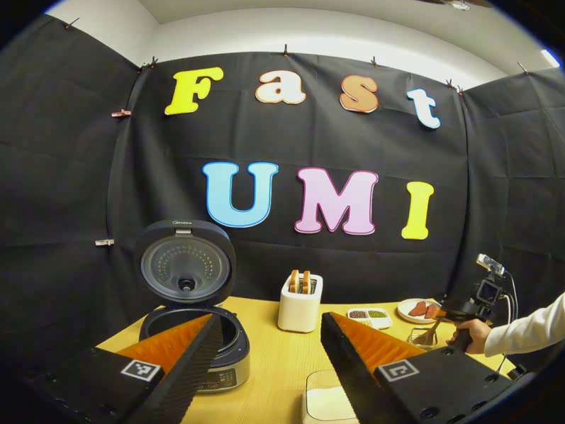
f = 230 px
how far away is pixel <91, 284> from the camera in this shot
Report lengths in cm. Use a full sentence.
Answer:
The z-distance from the camera to pixel <91, 284> is 73.4 cm.
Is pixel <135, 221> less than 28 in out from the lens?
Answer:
no
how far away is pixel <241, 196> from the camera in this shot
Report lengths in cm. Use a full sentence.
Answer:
From the lens, pixel <241, 196> is about 99.2 cm away.
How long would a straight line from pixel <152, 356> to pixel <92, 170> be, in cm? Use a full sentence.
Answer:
The segment joining pixel <152, 356> and pixel <92, 170> has a length of 113.3 cm.
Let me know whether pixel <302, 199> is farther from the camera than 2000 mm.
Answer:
no
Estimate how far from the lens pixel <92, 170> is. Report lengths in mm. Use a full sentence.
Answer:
Pixel <92, 170> sits 786 mm from the camera.
